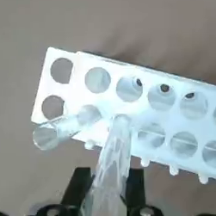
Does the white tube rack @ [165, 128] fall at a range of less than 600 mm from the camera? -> yes
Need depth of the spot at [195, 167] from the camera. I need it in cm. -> 28.1 cm
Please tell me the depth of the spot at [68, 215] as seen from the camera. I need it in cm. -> 11.5 cm
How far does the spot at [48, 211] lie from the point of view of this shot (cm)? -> 11.4 cm
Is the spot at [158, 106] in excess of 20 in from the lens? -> no
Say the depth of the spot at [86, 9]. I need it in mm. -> 380 mm
